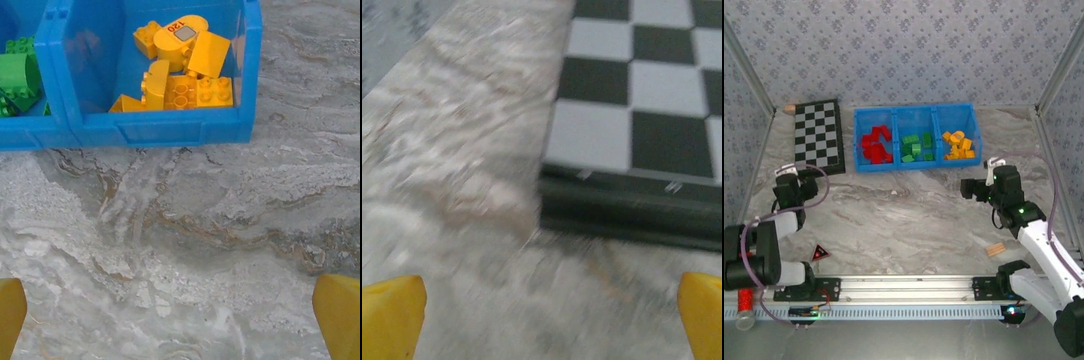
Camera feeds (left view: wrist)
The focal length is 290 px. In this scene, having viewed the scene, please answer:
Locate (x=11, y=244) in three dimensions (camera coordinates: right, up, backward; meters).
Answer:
(-0.155, -0.060, -0.260)

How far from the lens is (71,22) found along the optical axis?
22.3 centimetres

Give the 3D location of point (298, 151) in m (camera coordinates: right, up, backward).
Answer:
(0.111, 0.027, -0.278)

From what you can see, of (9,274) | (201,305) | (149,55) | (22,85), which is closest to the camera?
(201,305)

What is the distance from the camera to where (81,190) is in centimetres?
27.9

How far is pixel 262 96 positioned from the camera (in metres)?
0.310

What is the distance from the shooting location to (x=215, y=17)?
364 mm

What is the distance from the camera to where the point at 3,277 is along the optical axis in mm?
248

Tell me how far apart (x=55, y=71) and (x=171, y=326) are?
214 millimetres

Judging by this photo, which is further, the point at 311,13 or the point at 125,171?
the point at 311,13

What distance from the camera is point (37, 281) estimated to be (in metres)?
0.244

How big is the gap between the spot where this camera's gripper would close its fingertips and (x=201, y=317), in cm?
14.8

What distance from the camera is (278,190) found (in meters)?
0.263

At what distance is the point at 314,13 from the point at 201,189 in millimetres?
269

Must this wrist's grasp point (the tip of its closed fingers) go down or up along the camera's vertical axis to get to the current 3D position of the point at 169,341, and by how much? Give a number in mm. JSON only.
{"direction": "down", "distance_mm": 85}

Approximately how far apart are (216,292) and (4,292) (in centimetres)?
17.8

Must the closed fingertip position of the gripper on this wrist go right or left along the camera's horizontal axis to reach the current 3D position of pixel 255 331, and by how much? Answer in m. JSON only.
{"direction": "right", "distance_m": 0.059}

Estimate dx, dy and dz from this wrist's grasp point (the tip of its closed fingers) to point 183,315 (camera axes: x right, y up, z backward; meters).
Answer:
(0.006, -0.069, -0.131)

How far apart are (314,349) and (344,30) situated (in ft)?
1.091

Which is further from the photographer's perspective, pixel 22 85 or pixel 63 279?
pixel 22 85

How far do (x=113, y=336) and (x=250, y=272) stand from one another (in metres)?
0.118

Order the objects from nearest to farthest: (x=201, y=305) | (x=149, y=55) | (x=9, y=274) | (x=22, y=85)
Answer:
(x=201, y=305)
(x=9, y=274)
(x=22, y=85)
(x=149, y=55)

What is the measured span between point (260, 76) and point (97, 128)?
189 millimetres

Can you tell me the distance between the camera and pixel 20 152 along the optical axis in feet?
1.001

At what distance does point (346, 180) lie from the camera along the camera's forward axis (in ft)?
0.857

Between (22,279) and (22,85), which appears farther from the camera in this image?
(22,85)

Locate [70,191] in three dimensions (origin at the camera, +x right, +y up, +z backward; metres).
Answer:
(-0.106, -0.011, -0.279)
